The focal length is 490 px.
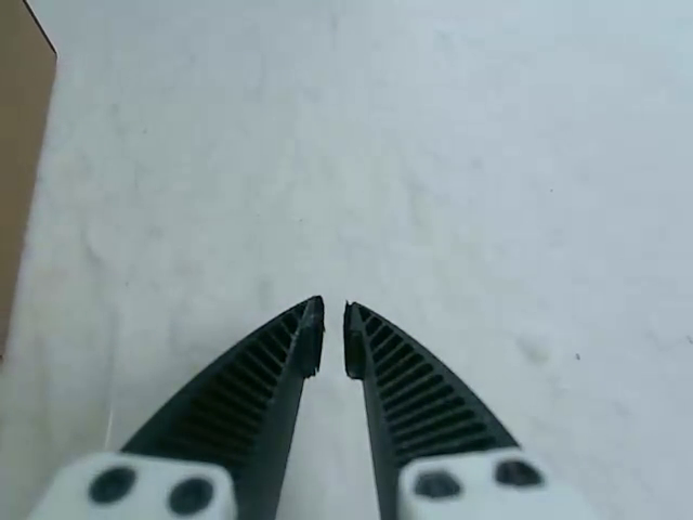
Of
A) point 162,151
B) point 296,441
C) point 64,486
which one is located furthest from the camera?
point 162,151

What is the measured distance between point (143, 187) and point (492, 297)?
14.7 centimetres

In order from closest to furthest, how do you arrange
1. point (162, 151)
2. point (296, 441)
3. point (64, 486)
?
1. point (64, 486)
2. point (296, 441)
3. point (162, 151)

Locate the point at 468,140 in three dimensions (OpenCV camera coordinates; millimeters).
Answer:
(51, -55, 223)

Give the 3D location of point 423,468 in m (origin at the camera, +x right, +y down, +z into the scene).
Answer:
(0.010, 0.032, 0.076)

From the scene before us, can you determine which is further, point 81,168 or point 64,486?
point 81,168

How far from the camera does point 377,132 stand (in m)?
0.22

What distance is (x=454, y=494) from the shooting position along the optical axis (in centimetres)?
7.3

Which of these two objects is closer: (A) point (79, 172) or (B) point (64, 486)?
(B) point (64, 486)

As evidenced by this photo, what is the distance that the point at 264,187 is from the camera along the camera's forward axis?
20.5 centimetres

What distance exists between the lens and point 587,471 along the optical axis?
0.522 ft

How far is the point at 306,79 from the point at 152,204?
0.314ft

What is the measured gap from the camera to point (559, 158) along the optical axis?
220mm

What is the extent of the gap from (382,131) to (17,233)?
152 mm

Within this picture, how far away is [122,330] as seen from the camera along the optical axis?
17.2cm

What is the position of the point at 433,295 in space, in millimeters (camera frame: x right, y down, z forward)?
(30, 13, 186)

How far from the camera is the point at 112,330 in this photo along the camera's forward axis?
173 millimetres

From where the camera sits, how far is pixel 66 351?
0.17 metres

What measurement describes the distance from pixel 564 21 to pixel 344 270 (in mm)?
196

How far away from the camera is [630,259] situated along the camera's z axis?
197mm

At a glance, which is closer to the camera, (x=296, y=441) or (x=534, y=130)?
(x=296, y=441)

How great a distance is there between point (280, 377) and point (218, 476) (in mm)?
34

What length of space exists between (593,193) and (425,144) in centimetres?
7.6
